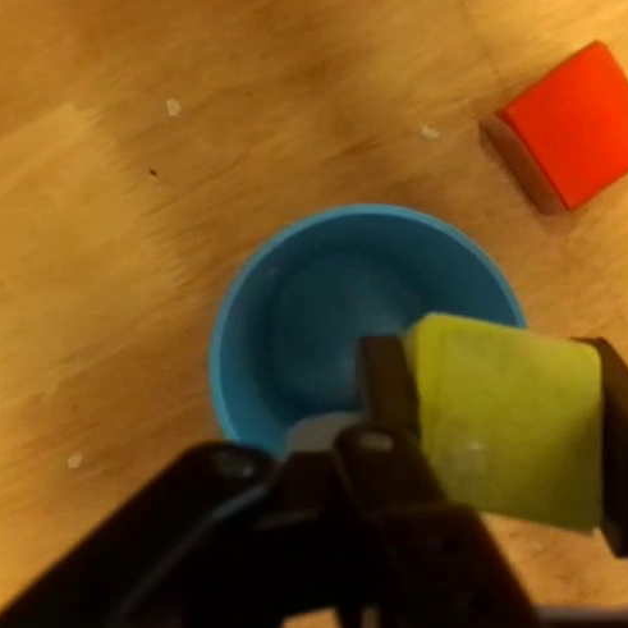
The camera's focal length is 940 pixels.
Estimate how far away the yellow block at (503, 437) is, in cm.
15.3
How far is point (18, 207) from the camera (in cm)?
32.5
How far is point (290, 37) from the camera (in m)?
0.324
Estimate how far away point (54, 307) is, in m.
0.327
